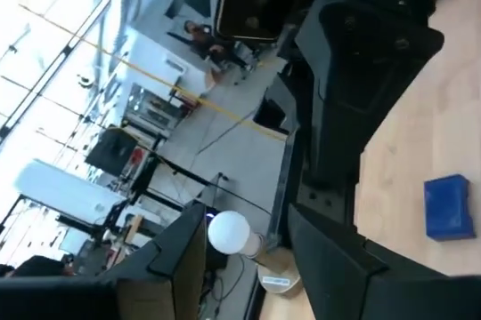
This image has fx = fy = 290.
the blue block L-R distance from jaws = right 20.8cm
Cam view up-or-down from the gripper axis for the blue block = down
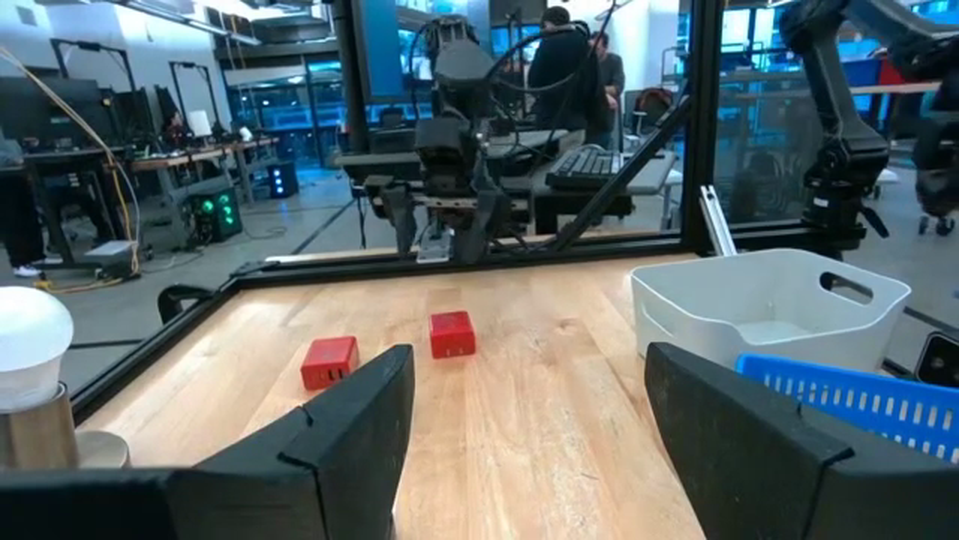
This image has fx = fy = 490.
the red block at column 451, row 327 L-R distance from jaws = left 4.5cm
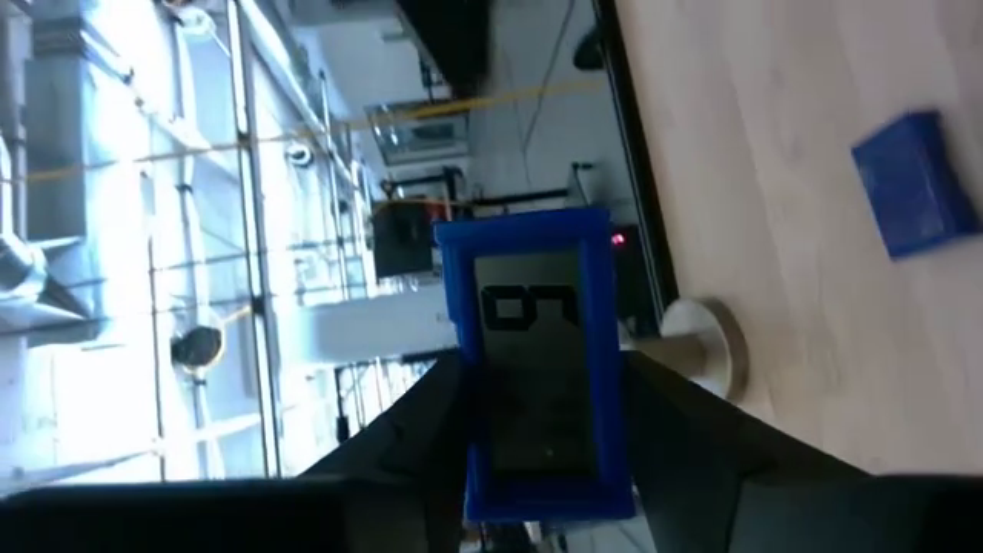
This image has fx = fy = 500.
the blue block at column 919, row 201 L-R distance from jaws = right 17.7cm
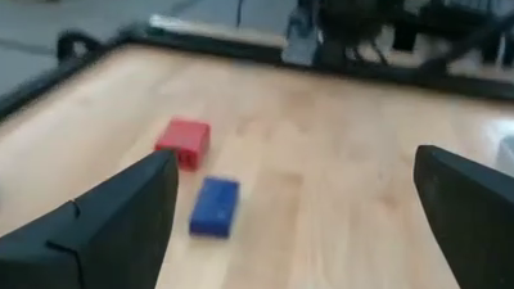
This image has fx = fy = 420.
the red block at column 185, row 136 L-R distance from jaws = left 8.5cm
